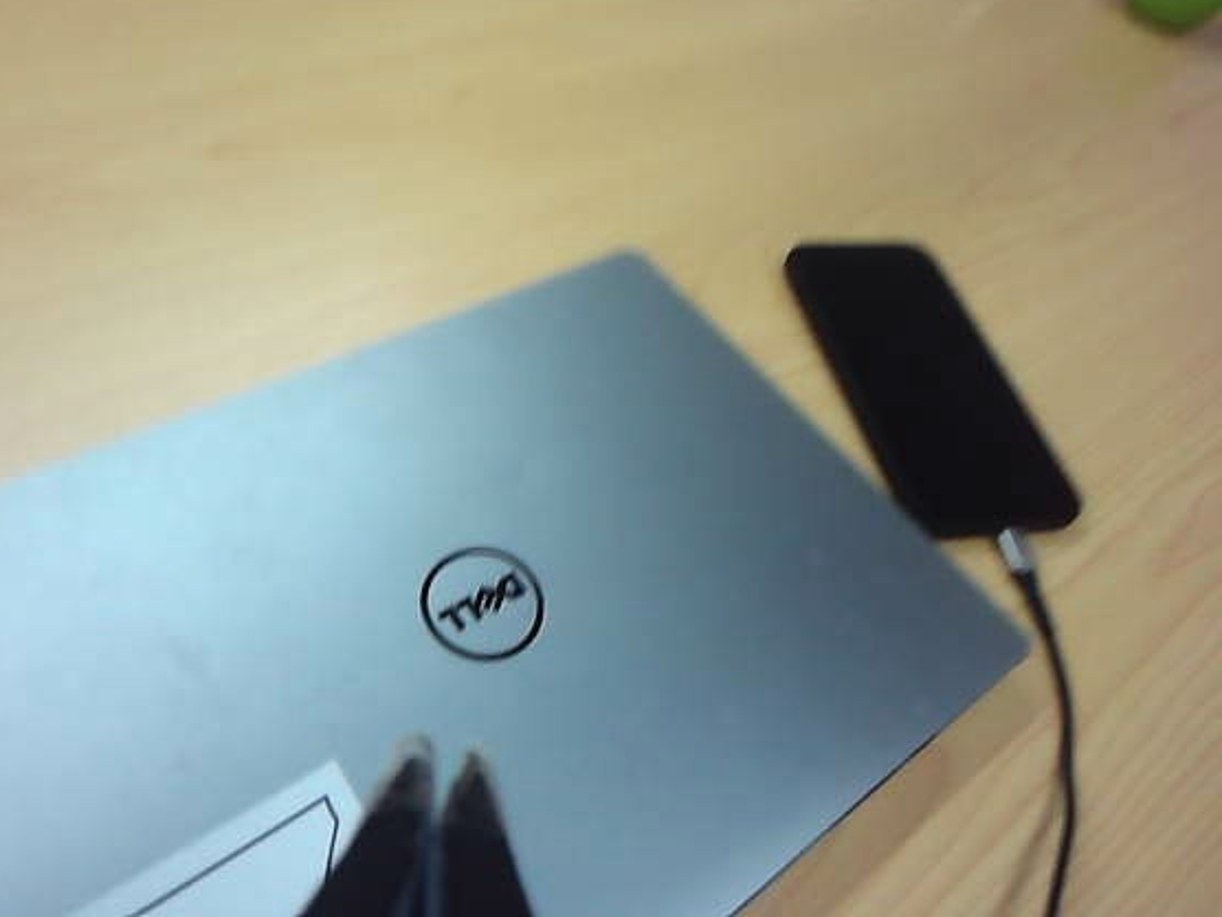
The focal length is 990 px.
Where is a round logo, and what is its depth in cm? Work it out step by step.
Position in the image: (482, 599)
Edges: (420, 603), (543, 603)
Apparent size = 543 − 420 = 123 px
True size ≈ 4.0 cm
Depth = focal length × true size ÷ apparent size = 990 × 4.0 ÷ 123 = 32.2 cm
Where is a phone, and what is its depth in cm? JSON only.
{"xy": [961, 449], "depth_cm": 42.0}
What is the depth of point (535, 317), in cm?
40.9
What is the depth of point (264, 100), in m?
0.508
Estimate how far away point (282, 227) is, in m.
0.448
